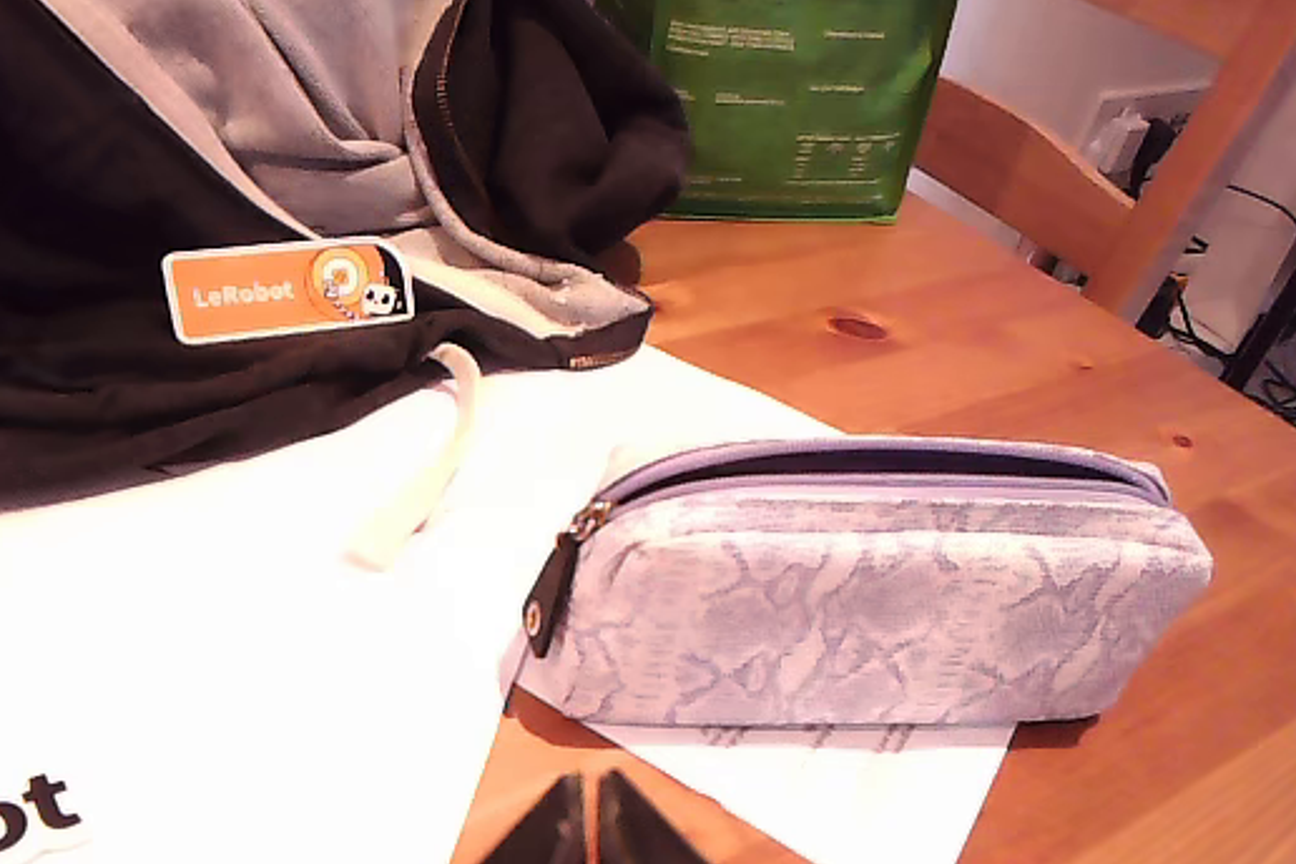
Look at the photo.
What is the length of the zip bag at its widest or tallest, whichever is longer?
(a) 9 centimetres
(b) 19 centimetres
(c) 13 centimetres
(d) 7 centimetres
b
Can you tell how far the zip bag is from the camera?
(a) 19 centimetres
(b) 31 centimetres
b
